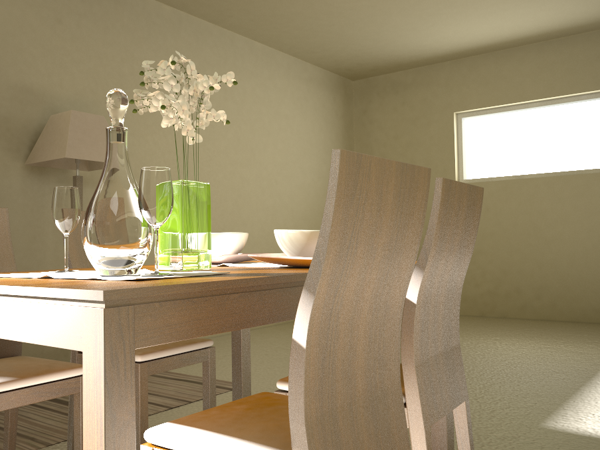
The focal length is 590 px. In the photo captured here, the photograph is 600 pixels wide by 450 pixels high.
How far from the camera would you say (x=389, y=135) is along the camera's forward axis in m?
7.42

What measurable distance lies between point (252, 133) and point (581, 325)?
3.84 meters

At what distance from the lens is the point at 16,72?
13.4 feet

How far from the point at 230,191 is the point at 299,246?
4.21 metres

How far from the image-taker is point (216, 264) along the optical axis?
6.56 feet

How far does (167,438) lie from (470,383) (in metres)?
2.73

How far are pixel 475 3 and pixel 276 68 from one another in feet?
7.17

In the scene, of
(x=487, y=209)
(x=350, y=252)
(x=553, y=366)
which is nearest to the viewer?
(x=350, y=252)

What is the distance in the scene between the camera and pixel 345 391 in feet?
3.70

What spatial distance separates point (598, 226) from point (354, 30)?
10.4ft

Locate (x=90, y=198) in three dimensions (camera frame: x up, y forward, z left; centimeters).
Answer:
(20, 453, 161)

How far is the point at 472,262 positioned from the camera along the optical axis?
675 cm

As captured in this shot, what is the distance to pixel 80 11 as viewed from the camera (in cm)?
452

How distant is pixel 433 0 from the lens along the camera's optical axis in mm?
5205

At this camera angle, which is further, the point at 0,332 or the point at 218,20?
the point at 218,20

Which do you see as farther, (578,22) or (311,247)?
(578,22)

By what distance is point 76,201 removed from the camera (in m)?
1.60

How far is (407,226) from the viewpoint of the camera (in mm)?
1214

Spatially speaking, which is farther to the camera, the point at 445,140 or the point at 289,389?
the point at 445,140

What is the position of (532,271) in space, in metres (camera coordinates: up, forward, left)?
(-0.50, 6.35, -2.51)

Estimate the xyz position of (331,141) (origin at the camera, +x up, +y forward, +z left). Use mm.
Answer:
(1036, 7287, -395)

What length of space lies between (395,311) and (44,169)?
3.65 meters

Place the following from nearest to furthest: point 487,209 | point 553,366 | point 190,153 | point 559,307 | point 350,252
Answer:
point 350,252
point 553,366
point 190,153
point 559,307
point 487,209
